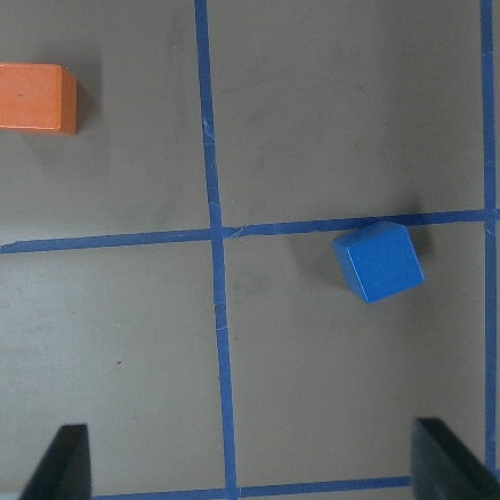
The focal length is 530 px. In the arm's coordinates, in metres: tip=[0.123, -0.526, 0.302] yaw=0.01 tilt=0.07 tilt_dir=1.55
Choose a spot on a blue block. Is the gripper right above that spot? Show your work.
Blue block: at (377, 256)
Spot straight below the gripper: (222, 293)
Error right in the image ≈ 0.118 m
Error up in the image ≈ 0.034 m
Image right, in the arm's axes = (cos(yaw), sin(yaw)) = (cos(0.01), sin(0.01)) = (1.000, 0.010)
Image up, in the arm's axes = (-sin(yaw), cos(yaw)) = (-0.010, 1.000)
Move = error right × image right + error up × image up = 0.118 × (1.000, 0.010) + 0.034 × (-0.010, 1.000) = (0.118, 0.035) m
New position = tip + move = (0.123, -0.526) + (0.118, 0.035) = (0.241, -0.491) m
Length of the move = √(0.118² + 0.035²) = 0.123 m
Lined up (within 0.02 m)? 0.123 ≥ 0.02, so no
